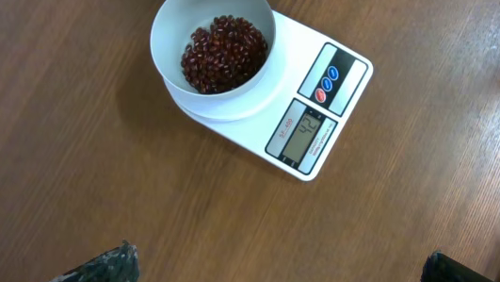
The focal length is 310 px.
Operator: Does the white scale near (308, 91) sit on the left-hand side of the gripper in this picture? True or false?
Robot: false
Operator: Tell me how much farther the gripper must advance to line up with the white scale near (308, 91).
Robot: 0.265 m
